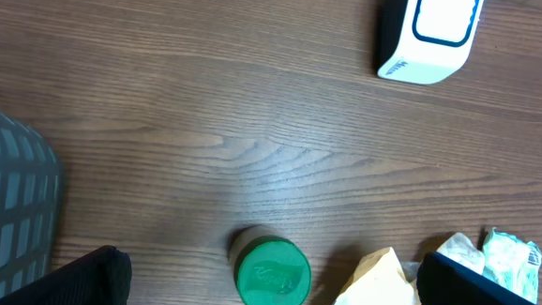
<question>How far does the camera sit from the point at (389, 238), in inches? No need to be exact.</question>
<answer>15in</answer>
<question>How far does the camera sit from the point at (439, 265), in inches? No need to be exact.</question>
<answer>3in</answer>
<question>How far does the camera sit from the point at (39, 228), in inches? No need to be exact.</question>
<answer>10in</answer>
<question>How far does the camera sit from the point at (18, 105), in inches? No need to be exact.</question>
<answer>12in</answer>
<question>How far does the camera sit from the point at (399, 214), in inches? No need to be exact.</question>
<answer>15in</answer>
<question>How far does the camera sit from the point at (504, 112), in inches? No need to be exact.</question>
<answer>17in</answer>
